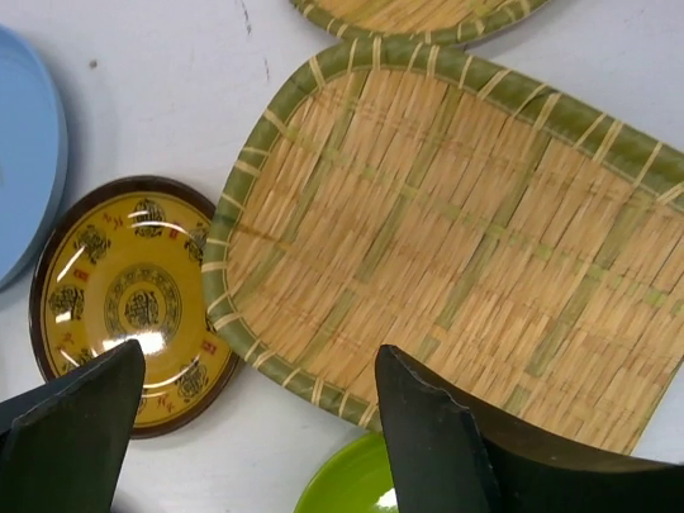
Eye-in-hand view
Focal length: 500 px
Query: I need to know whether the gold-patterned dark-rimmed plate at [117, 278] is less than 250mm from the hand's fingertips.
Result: yes
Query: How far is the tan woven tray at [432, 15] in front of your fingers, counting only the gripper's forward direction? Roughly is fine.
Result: 176mm
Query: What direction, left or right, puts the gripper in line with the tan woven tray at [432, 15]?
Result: right
